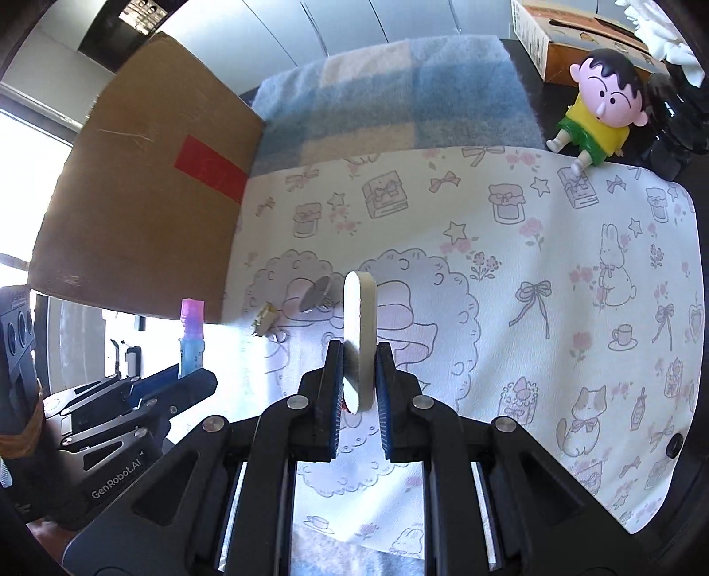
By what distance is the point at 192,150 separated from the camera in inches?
8.86

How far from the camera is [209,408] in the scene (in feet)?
0.892

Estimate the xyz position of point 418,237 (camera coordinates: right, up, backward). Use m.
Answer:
(0.051, 0.035, -0.219)

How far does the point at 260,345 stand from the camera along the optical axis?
0.257 metres

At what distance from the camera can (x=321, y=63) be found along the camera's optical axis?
12.67 inches

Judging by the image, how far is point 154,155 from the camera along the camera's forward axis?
0.602ft

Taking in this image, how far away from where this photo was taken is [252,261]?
0.281m

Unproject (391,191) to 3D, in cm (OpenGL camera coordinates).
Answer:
(3.2, 8.0, -23.6)

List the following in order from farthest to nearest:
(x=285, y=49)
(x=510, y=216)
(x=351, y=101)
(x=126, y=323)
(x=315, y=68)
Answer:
(x=285, y=49)
(x=126, y=323)
(x=315, y=68)
(x=351, y=101)
(x=510, y=216)

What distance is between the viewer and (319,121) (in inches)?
11.42

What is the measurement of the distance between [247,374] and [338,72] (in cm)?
40.2

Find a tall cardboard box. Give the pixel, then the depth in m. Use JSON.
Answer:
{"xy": [154, 199], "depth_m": 0.193}

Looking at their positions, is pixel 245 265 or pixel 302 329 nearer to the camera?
pixel 302 329

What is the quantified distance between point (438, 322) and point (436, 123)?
19.2 centimetres

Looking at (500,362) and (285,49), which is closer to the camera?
(500,362)

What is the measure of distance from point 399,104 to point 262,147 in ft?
0.605

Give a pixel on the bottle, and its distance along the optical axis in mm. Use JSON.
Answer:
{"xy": [191, 336], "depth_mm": 143}

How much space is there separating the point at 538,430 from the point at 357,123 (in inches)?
13.47

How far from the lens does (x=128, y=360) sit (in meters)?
0.352
